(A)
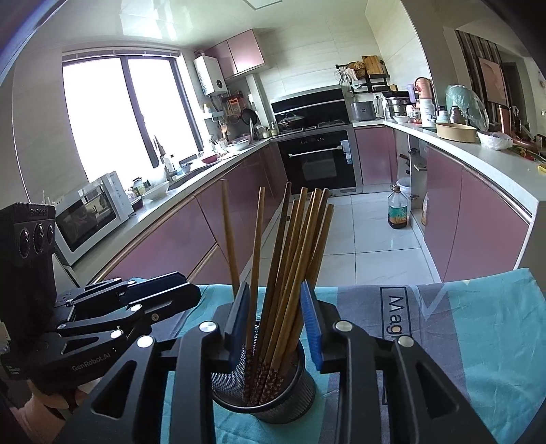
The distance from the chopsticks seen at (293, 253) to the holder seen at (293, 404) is 0.14 m.
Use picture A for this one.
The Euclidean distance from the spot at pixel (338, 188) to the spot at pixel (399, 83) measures 1.43 m.
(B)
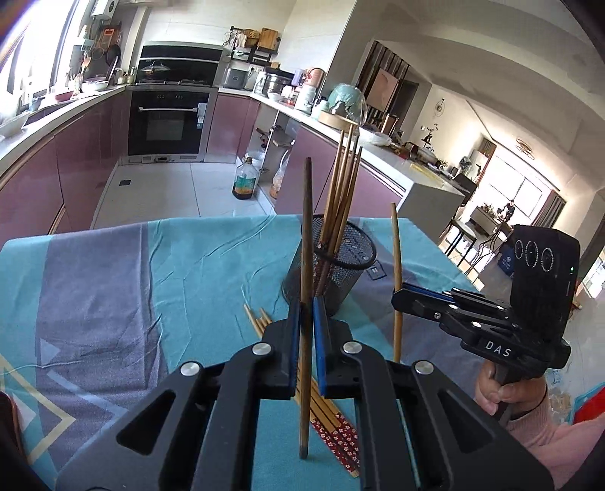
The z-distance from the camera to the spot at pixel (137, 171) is 1.63 m.
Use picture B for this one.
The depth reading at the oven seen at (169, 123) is 1.64 m.
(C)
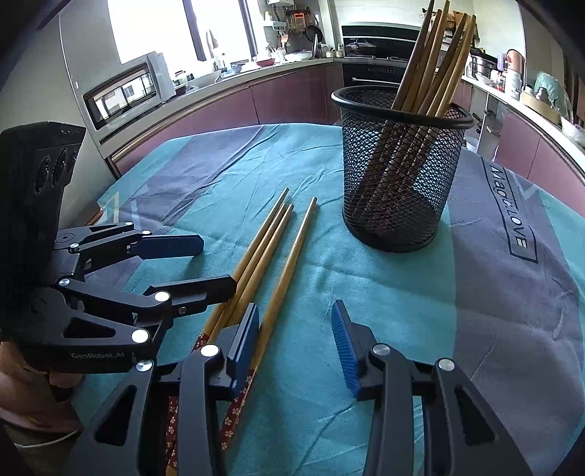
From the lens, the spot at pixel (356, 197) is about 0.14 m away.
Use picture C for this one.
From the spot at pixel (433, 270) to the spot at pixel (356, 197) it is 0.07 m.
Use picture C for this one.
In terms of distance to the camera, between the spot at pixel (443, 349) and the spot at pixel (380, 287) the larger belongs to the spot at pixel (380, 287).
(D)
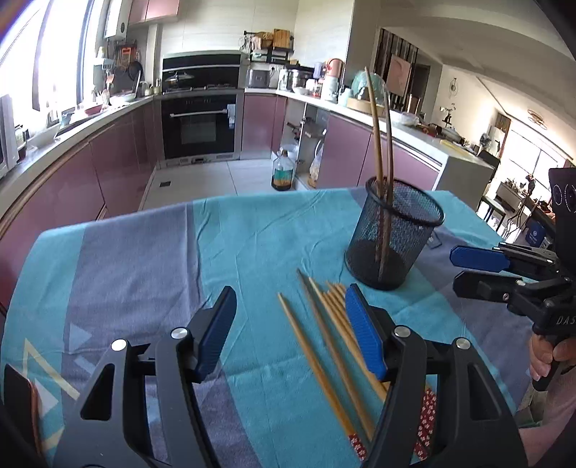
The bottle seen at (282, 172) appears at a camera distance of 1.71 m.
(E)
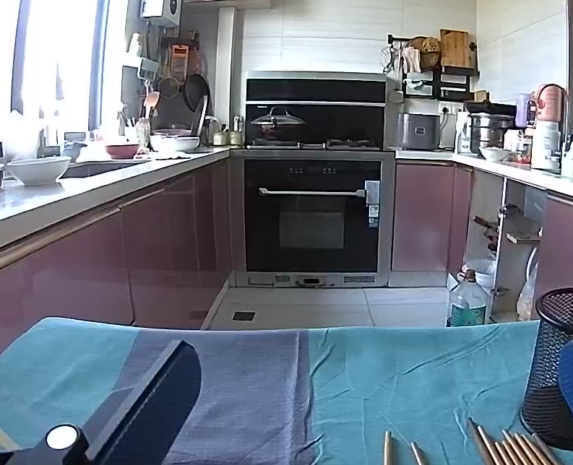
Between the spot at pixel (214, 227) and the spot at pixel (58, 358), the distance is 1.85 m.
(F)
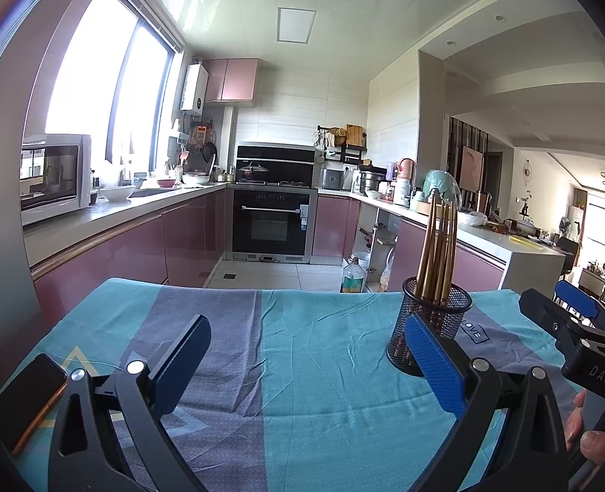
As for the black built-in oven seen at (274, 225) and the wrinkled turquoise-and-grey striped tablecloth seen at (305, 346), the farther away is the black built-in oven.
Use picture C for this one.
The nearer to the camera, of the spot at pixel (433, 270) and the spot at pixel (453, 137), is the spot at pixel (453, 137).
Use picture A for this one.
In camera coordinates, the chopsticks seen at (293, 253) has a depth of 0.15 m.
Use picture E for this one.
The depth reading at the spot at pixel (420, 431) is 0.26 m.
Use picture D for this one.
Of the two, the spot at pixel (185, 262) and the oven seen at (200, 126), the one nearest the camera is the spot at pixel (185, 262).
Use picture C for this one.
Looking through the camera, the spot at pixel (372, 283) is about 0.14 m away.
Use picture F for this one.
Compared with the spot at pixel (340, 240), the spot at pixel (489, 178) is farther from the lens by 0.56 m.
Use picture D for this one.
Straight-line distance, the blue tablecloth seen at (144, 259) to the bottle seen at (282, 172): 1.60 m.
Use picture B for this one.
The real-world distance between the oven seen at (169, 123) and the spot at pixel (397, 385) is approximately 2.33 m.
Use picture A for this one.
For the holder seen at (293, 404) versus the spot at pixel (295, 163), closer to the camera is the holder seen at (293, 404).
